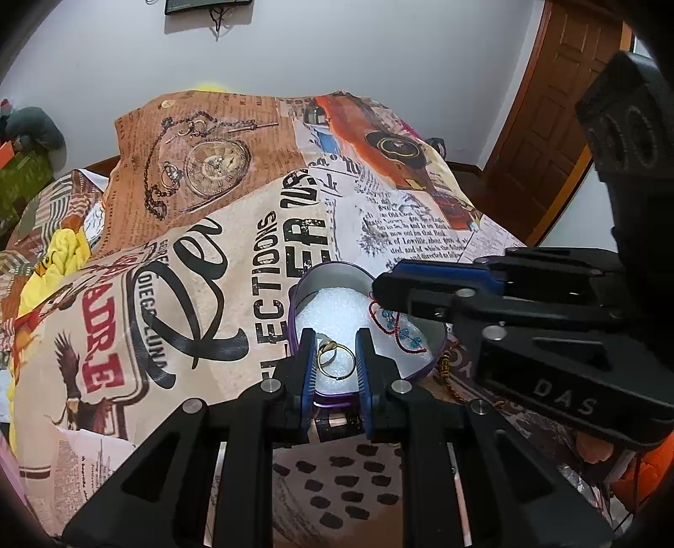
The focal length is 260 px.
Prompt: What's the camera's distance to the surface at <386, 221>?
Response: About 27.5 cm.

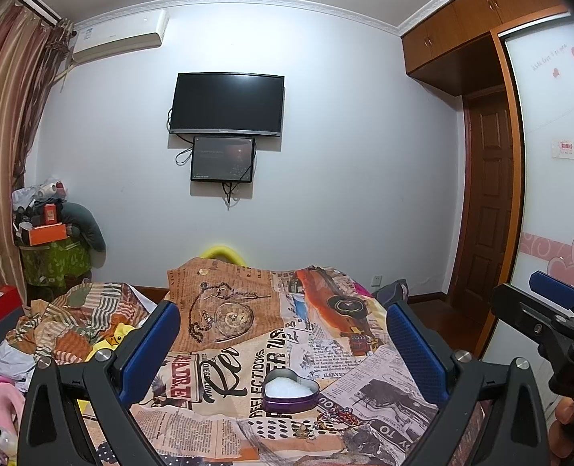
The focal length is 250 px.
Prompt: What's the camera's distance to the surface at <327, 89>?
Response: About 157.1 cm.

